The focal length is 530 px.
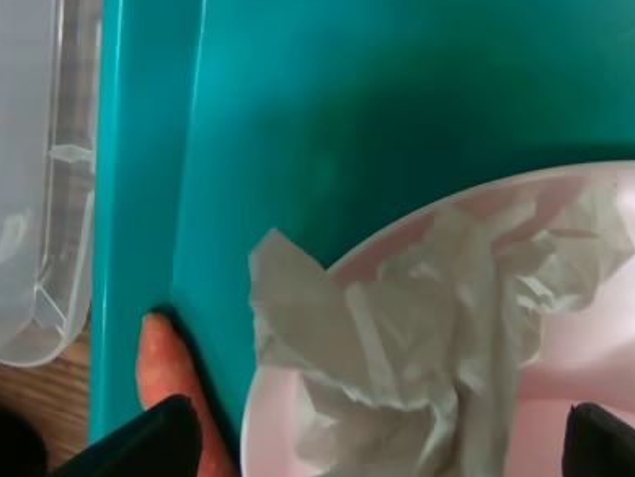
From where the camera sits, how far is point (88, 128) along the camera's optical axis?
0.481 ft

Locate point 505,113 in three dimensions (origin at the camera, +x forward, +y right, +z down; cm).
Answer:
(11.8, 4.3, -2.9)

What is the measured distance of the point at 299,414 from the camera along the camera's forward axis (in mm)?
146

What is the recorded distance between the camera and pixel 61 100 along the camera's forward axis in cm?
14.7

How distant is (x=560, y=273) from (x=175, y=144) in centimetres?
10.0

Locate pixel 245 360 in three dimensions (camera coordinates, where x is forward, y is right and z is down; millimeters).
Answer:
(164, -21, 37)

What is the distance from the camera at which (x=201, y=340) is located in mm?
165

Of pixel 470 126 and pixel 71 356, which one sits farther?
pixel 71 356

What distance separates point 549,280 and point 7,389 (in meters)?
0.190

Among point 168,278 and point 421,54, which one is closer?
point 421,54

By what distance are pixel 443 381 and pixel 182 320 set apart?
9.5cm

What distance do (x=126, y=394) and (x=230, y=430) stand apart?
0.034 m

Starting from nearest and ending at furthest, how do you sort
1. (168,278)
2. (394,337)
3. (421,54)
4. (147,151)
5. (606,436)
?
1. (606,436)
2. (394,337)
3. (421,54)
4. (147,151)
5. (168,278)

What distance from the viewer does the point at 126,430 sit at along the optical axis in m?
0.082

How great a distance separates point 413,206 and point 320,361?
53 millimetres

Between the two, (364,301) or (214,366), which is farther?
(214,366)

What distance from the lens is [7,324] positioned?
0.568 ft

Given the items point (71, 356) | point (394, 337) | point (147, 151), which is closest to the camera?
point (394, 337)

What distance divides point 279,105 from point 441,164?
0.042 meters

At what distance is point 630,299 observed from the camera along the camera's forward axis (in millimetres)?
116

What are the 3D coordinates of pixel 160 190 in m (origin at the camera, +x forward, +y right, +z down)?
(0.147, -0.041, -0.013)

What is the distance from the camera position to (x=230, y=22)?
0.129 meters

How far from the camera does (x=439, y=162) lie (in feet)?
0.413
